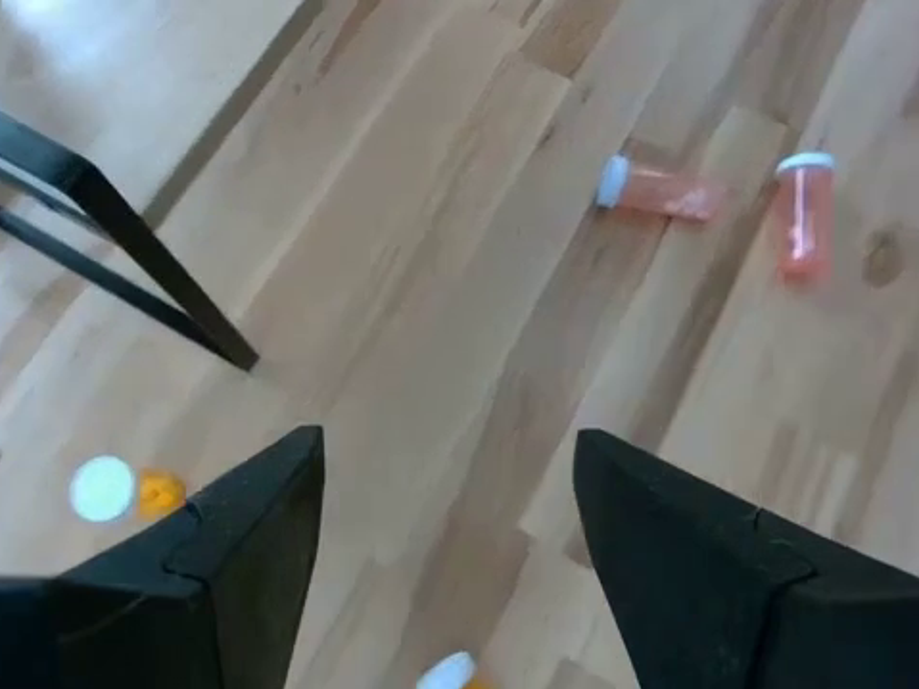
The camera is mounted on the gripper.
Query: In a horizontally flipped copy of this photo, which side of the white cap @ [616, 171] would the orange medicine bottle @ [804, 204] be on: right or left? Answer in JSON.
Result: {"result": "left"}
Query: Which side edge of the image is the orange medicine bottle @ [804, 204] not close to, left or right? Answer in JSON.
Result: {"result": "left"}
